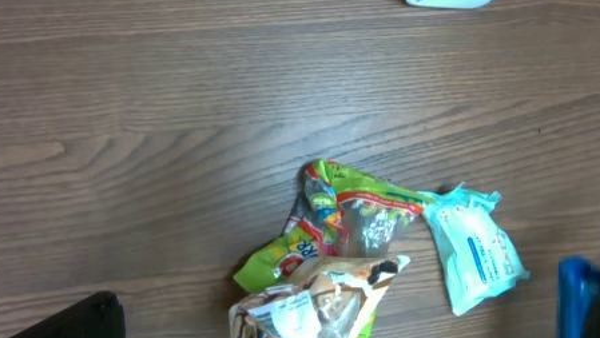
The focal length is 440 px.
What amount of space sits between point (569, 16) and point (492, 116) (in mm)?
149

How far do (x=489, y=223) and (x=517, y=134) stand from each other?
11.3cm

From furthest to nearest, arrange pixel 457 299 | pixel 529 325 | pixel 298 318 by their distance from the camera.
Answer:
pixel 529 325 > pixel 457 299 > pixel 298 318

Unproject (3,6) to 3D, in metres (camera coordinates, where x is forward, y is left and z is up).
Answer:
(0.394, 0.251, 0.139)

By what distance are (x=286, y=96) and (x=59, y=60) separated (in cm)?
19.8

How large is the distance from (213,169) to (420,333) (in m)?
0.253

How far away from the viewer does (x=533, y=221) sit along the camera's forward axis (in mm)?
429

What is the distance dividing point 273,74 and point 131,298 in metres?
0.235

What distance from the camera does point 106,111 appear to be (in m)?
0.398

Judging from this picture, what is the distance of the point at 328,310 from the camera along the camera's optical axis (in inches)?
12.74

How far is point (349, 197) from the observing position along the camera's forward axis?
1.237 feet

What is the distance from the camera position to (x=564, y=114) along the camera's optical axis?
0.436 m

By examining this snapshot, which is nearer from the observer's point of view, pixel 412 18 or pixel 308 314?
pixel 308 314

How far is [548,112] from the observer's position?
0.434 meters

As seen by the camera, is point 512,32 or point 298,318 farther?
point 512,32

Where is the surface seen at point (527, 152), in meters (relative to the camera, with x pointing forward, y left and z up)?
(0.430, -0.238, 0.017)

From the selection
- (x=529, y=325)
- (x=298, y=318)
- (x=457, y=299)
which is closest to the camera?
(x=298, y=318)

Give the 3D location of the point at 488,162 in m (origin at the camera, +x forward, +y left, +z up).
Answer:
(0.426, -0.193, 0.007)

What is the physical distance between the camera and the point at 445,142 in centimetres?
42.3

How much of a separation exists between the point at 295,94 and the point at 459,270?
0.729 ft

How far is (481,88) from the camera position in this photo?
429 millimetres

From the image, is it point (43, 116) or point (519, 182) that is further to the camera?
point (519, 182)

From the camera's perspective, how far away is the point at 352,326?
0.337 m
